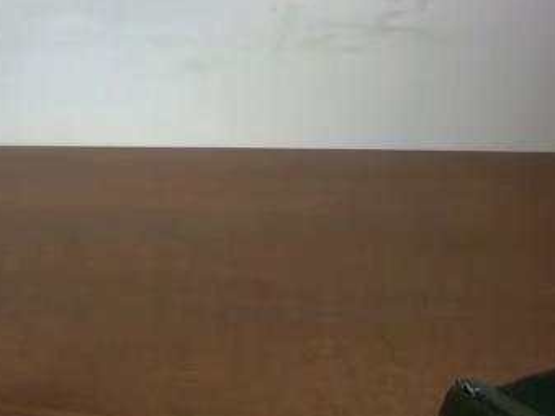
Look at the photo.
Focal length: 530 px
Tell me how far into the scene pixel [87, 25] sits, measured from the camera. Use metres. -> 0.551 m
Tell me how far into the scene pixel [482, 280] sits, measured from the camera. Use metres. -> 0.425 m
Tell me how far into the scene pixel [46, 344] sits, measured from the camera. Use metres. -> 0.335 m
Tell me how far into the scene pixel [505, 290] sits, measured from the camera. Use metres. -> 0.417 m
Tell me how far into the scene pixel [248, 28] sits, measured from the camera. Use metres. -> 0.561 m
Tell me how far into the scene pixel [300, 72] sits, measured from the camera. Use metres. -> 0.586 m
